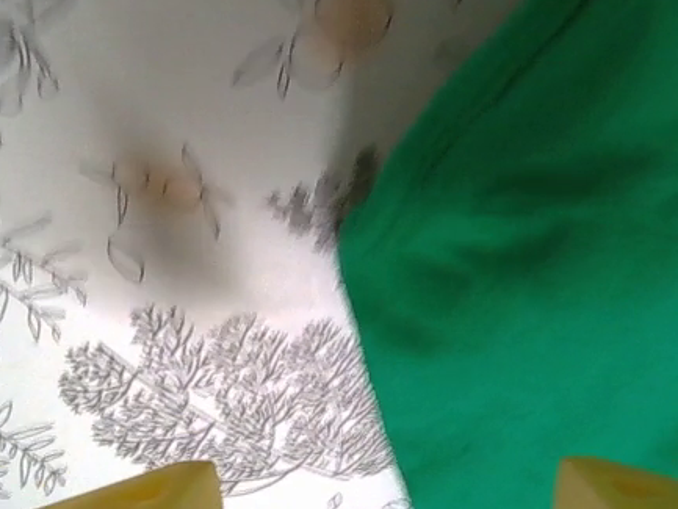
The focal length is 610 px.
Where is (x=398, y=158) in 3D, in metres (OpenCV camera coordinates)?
(0.011, -0.017, 0.111)

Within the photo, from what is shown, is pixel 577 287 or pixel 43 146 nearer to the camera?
pixel 43 146

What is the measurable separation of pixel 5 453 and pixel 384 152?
0.100 metres

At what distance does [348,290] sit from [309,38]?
0.048m

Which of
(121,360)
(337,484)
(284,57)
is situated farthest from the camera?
(337,484)

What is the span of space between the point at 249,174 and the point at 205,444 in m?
0.063

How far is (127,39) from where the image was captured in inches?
3.90

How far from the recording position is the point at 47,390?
125 mm

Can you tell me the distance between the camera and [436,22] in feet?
0.339

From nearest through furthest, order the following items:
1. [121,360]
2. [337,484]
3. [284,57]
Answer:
[284,57] < [121,360] < [337,484]

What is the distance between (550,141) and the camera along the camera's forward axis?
113 millimetres

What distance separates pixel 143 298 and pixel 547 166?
0.267 ft

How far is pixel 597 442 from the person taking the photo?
5.83 inches

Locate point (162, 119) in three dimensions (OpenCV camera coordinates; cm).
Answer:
(-3.0, -2.3, 10.5)

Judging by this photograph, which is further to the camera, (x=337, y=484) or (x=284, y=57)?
(x=337, y=484)

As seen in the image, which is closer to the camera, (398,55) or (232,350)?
(398,55)

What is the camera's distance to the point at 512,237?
0.120m

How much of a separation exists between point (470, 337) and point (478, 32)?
0.201ft

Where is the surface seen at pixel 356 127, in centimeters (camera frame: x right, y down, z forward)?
(0.3, -2.3, 11.0)

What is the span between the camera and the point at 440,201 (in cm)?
11.5

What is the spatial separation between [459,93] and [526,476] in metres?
0.099

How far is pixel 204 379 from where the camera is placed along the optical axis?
129mm

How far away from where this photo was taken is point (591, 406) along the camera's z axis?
0.467 ft
